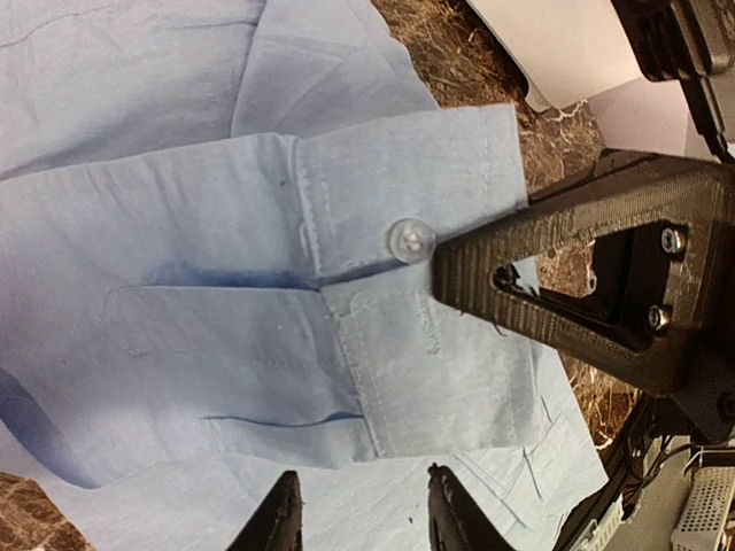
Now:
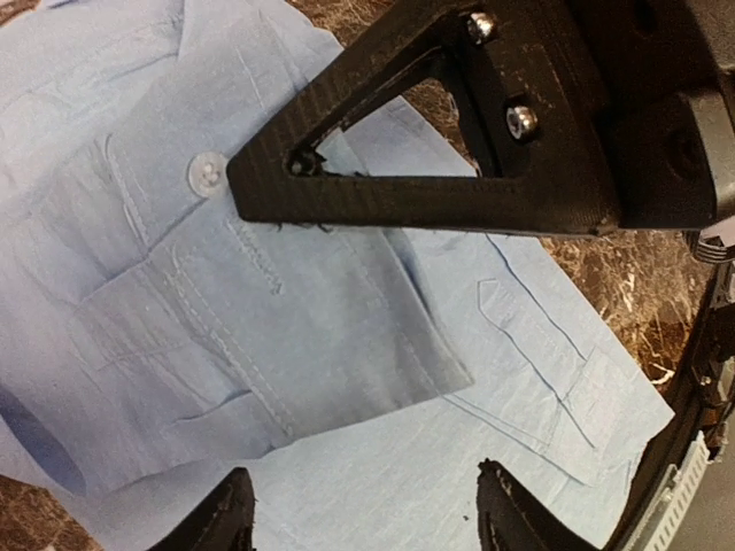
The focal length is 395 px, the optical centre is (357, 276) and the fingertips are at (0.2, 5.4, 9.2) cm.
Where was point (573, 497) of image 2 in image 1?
[517, 536]
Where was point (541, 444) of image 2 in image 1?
[503, 491]
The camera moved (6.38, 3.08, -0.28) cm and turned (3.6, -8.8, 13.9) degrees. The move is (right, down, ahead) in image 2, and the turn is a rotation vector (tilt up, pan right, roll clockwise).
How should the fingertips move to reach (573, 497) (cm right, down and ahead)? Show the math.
Match in image 1: (517, 536)
Lens distortion: too large to triangulate
Depth ≈ 21.9 cm
Right of the camera ≈ 15.2 cm
Down from the camera ≈ 15.6 cm
Offset = (right, down, depth) − fingertips = (15.2, 15.6, 21.9) − (0.2, 5.4, 9.2) = (15.0, 10.2, 12.7) cm
Would the fingertips close on that exact spot? no
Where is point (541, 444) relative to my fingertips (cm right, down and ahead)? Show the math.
Match in image 1: (503, 491)
Lens distortion: too large to triangulate
Depth ≈ 22.6 cm
Right of the camera ≈ 12.2 cm
Down from the camera ≈ 11.1 cm
Offset = (right, down, depth) − fingertips = (12.2, 11.1, 22.6) − (0.2, 5.4, 9.2) = (12.0, 5.7, 13.4) cm
Would the fingertips close on that exact spot? no
